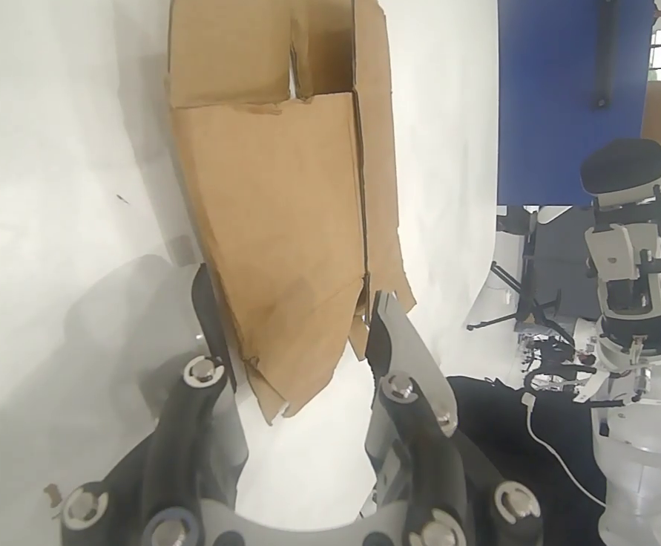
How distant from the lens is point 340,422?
0.222 m

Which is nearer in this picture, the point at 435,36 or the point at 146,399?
the point at 146,399

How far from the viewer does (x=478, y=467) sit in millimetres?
77

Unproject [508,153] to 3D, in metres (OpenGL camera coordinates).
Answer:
(0.266, 0.178, -0.556)

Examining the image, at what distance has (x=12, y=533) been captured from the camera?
82 millimetres

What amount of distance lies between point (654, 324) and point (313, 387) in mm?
288

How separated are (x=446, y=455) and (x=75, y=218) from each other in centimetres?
11.3

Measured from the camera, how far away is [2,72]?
3.07 inches

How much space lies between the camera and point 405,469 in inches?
2.89

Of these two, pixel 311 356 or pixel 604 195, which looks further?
pixel 604 195

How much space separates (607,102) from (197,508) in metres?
0.624

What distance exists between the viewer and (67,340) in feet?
0.306

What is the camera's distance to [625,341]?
296mm

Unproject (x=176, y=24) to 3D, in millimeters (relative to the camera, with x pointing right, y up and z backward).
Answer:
(-40, 65, -92)

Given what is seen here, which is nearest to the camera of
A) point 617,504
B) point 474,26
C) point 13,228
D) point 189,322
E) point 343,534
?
point 343,534

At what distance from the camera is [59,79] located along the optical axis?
0.290 ft

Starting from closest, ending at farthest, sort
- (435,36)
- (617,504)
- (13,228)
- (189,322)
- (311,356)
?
(13,228) < (189,322) < (311,356) < (435,36) < (617,504)

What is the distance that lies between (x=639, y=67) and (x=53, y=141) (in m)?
0.621

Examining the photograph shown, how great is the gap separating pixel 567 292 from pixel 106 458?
4.506 meters

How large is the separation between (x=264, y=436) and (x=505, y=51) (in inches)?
22.71

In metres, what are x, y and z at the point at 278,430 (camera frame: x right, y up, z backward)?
(-0.026, -0.080, -0.173)

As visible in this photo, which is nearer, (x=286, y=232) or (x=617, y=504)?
(x=286, y=232)

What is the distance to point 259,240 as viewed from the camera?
120 millimetres
